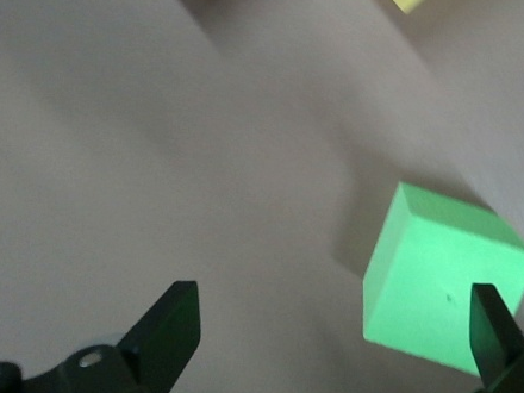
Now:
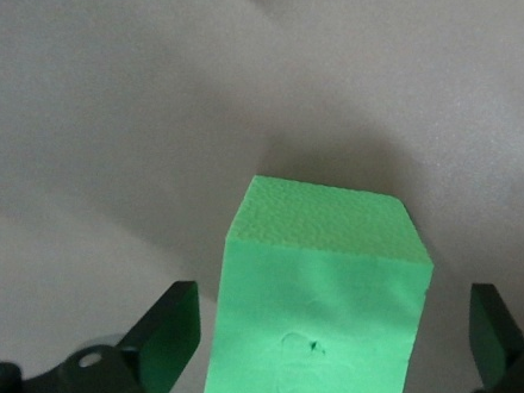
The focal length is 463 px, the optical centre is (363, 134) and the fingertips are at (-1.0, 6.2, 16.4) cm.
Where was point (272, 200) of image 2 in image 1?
[420, 197]
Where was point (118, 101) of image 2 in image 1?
[320, 116]
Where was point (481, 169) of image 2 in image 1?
out of view
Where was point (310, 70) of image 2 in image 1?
[451, 118]
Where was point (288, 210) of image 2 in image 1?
[434, 205]
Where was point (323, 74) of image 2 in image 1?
[459, 121]
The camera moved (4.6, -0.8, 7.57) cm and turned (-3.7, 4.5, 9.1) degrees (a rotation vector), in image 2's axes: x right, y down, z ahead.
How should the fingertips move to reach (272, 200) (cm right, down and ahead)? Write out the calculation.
In image 1: (420, 197)
Lens distortion: small
With the camera's turn undone = (420, 197) rotated by (3.7, -4.5, -9.1) degrees = (390, 160)
Shift in x = 390 - 272 = 118 px
Pixels from centre = 390 - 363 = 27 px
Depth = (focal length · move right - pixels from centre · move ahead) / shift = (463 · 4.6 - 27 · 7.57) / 118 = (2129.8 - 204.39) / 118 = 1925.41 / 118 = 16.3 cm
Right of the camera = (x - centre x) · depth / focal length = (272 - 363) · 16.3 / 463 = -3.2 cm
Down from the camera = (y - centre y) · depth / focal length = (200 - 134) · 16.3 / 463 = 2.3 cm
From the fingertips = (right, down, depth) - fingertips = (-3.2, 2.3, 16.3) - (-1.0, 6.2, 16.4) = (-2.2, -3.9, -0.1) cm
Would closing now pinch that exact spot? no
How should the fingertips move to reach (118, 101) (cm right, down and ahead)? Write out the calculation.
In image 1: (320, 116)
Lens distortion: small
With the camera's turn undone = (320, 116) rotated by (3.7, -4.5, -9.1) degrees = (278, 96)
Shift in x = 278 - 118 = 160 px
Pixels from centre = 278 - 363 = -85 px
Depth = (focal length · move right - pixels from centre · move ahead) / shift = (463 · 4.6 - (-85) · 7.57) / 160 = (2129.8 - (-643.45)) / 160 = 2773.25 / 160 = 17.3 cm
Right of the camera = (x - centre x) · depth / focal length = (118 - 363) · 17.3 / 463 = -9.2 cm
Down from the camera = (y - centre y) · depth / focal length = (101 - 134) · 17.3 / 463 = -1.2 cm
From the fingertips = (right, down, depth) - fingertips = (-9.2, -1.2, 17.3) - (-1.0, 6.2, 16.4) = (-8.2, -7.4, 0.9) cm
Would closing now pinch that exact spot? no
